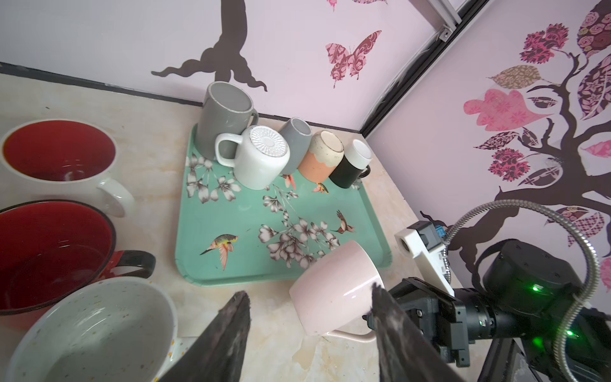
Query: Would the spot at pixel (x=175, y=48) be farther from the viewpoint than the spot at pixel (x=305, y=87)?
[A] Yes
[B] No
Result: B
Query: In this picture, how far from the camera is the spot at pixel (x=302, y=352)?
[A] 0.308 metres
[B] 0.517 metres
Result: A
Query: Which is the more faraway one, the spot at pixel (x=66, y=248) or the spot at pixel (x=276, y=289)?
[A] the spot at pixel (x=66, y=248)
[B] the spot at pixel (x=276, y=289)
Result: B
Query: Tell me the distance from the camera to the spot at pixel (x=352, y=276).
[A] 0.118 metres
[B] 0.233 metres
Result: B
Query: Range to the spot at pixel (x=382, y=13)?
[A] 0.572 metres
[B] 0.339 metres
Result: A
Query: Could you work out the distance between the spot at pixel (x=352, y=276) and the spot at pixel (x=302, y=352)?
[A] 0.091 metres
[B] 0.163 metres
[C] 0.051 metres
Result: B
